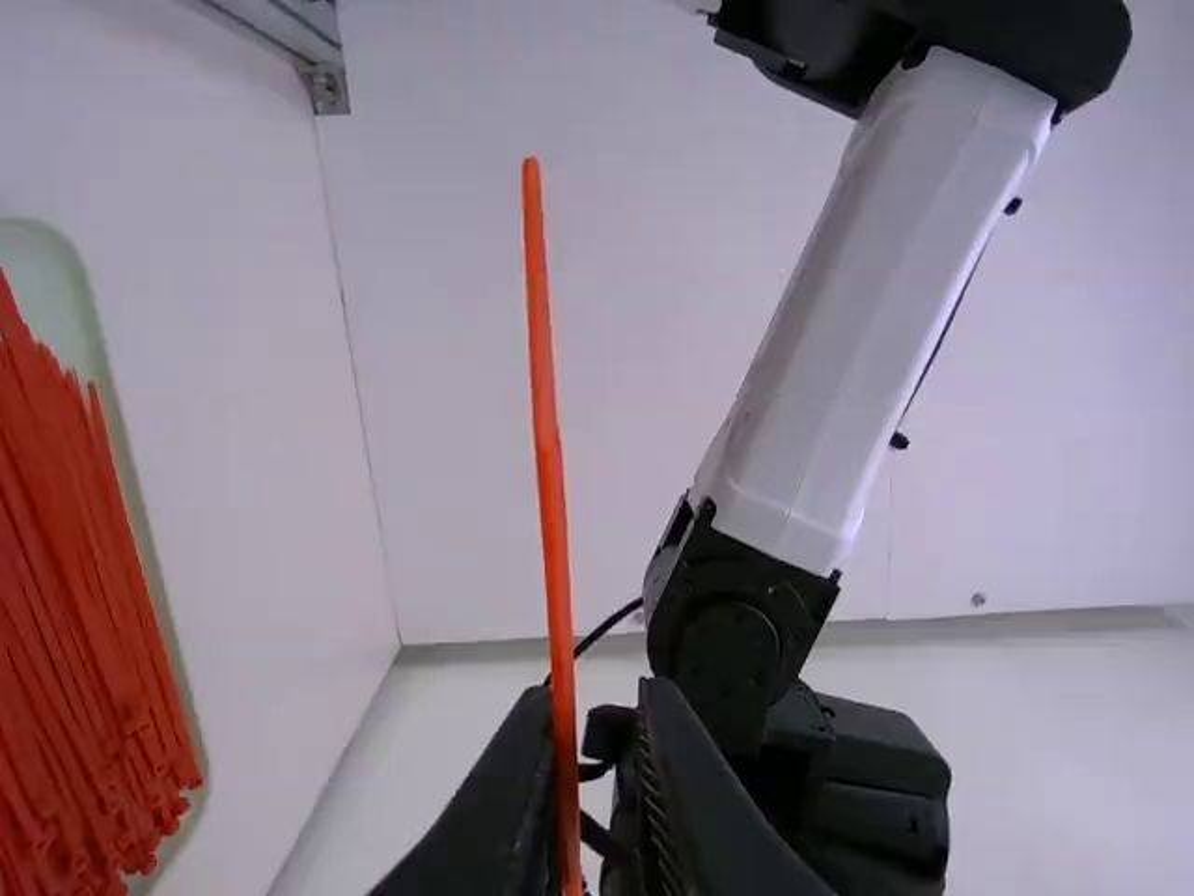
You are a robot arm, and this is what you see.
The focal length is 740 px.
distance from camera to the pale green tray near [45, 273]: 38 cm
